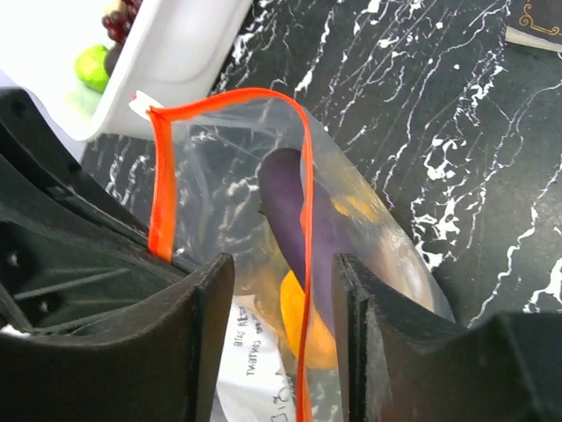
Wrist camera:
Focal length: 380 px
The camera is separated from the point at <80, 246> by 6.5 in.
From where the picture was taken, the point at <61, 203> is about 6.8 in away.
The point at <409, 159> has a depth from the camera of 14.6 in.
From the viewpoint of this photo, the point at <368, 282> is 4.2 in away.
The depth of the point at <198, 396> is 3.9 in.
